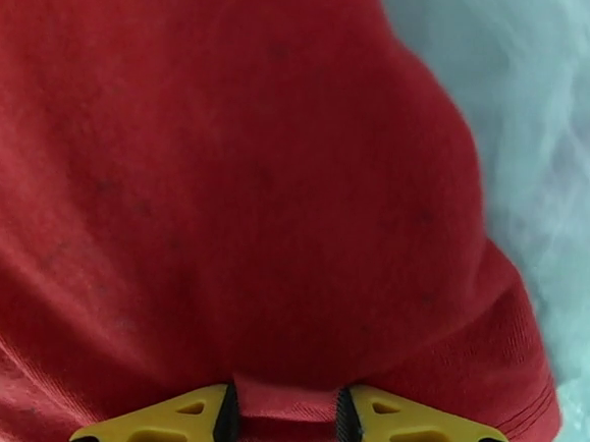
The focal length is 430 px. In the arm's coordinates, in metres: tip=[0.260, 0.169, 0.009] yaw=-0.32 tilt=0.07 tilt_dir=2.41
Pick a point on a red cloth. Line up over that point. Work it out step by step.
Red cloth: at (166, 164)
Where the gripper would land: (297, 400)
Error right in the picture ≈ -0.021 m
Error up in the picture ≈ 0.057 m
Picture right, in the arm's axes = (cos(yaw), sin(yaw)) = (cos(-0.32), sin(-0.32)) = (0.949, -0.315)
Picture up, in the arm's axes = (-sin(yaw), cos(yaw)) = (0.315, 0.949)
Move = error right * picture right + error up * picture up = -0.021 * (0.949, -0.315) + 0.057 * (0.315, 0.949) = (-0.002, 0.061) m
Target = tip + move = (0.260, 0.169) + (-0.002, 0.061) = (0.258, 0.230) m
Distance to move = sqrt((-0.002)^2 + 0.061^2) = 0.061 m
Lined up already (within 0.02 m)? 0.061 >= 0.02, so no
